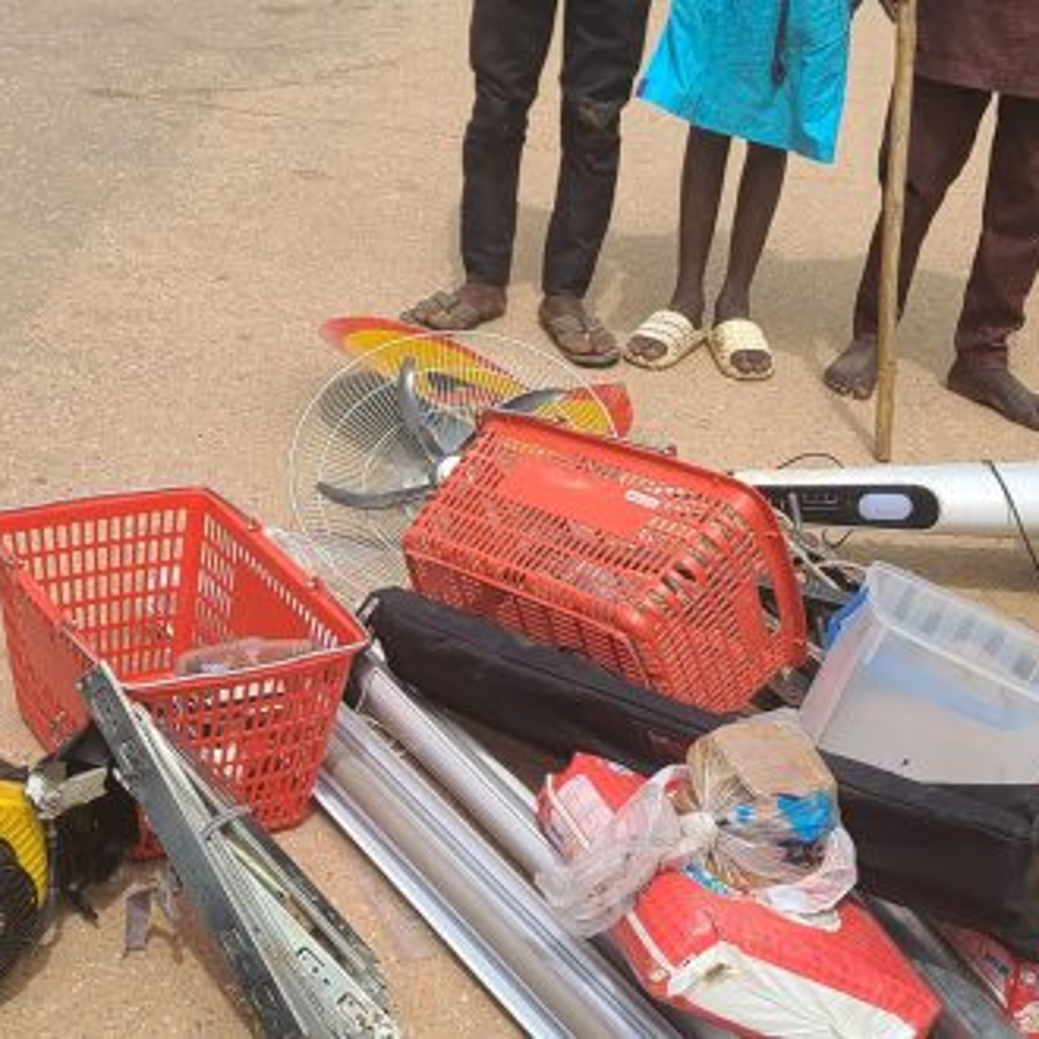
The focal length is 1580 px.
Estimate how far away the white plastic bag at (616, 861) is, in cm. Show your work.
Edges: (540, 890), (684, 768)
Actual size ≈ 27.4 cm
Apparent size = √((684 − 540)² + (890 − 768)²) = 189 px
Depth = focal length × actual size / apparent size = 1580 × 27.4 / 189 = 229.1 cm
